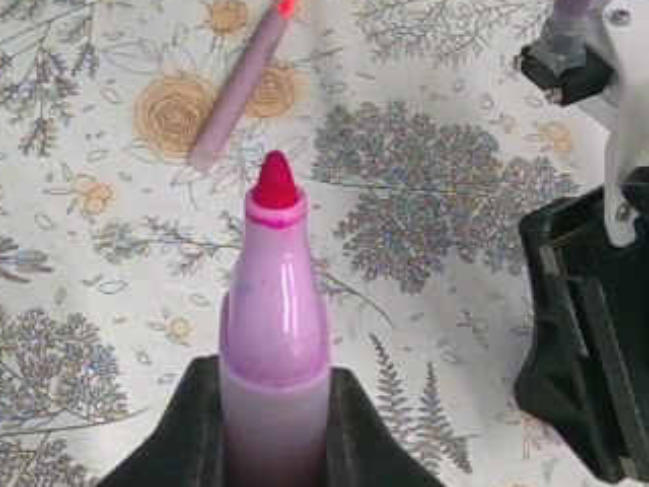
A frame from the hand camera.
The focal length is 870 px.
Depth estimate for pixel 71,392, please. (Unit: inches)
13.3 inches
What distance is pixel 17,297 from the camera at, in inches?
13.5 inches
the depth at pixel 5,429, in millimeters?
329 millimeters
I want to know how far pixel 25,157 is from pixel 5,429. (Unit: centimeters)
11.1 centimeters
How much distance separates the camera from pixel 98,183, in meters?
0.363 meters
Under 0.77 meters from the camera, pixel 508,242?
yep
